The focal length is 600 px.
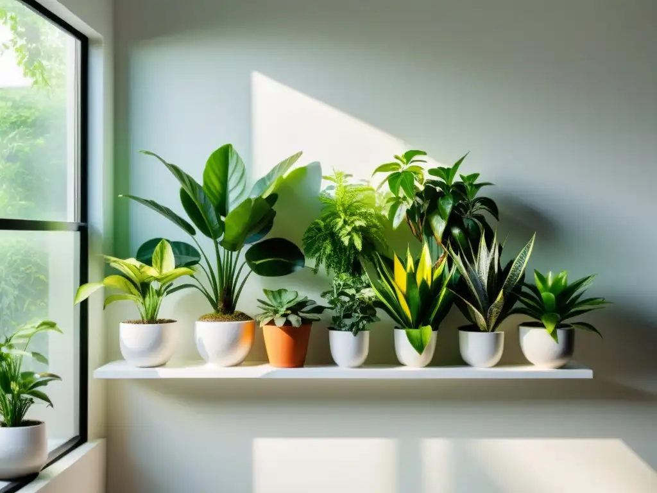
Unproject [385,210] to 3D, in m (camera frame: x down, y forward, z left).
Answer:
(-0.15, 2.42, -0.23)

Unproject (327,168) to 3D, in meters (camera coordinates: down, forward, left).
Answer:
(-0.33, 2.57, 0.00)

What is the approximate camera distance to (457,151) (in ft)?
8.43

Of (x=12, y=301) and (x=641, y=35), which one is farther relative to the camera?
(x=641, y=35)

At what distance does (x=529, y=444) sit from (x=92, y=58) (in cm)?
244

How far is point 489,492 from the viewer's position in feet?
8.32

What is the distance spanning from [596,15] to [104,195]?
222 cm

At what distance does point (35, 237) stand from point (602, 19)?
8.02 ft

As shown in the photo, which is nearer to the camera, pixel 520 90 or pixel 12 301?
pixel 12 301

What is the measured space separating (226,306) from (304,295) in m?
0.33

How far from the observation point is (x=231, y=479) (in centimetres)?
254

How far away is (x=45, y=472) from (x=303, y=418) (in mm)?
998

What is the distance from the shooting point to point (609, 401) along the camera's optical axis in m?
2.56

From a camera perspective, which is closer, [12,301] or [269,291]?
[12,301]

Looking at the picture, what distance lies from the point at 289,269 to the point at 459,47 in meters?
1.21

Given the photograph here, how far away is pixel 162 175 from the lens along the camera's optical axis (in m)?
2.57

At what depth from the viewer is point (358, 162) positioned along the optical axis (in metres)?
2.57

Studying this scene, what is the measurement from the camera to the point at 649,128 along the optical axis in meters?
2.57

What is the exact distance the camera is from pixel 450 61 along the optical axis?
102 inches

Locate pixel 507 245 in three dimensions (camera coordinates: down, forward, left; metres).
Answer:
(0.00, 2.57, -0.77)

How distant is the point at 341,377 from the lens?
231 cm
